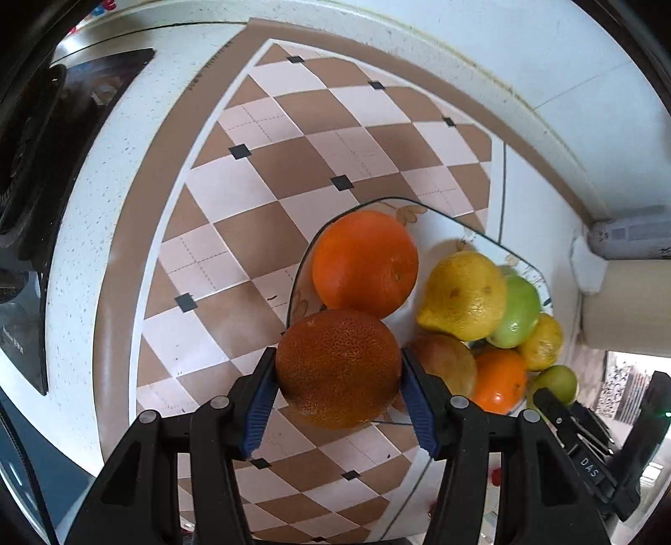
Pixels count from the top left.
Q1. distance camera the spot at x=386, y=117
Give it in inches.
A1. Approximately 7.5 inches

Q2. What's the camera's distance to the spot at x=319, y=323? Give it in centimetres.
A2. Approximately 9.7 centimetres

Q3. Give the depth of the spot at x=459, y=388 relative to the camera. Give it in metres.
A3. Approximately 0.128 metres

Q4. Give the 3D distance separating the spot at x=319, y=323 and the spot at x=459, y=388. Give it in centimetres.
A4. Approximately 9.6 centimetres

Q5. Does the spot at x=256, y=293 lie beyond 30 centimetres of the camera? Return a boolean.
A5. False

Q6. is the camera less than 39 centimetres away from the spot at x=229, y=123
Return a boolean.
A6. True

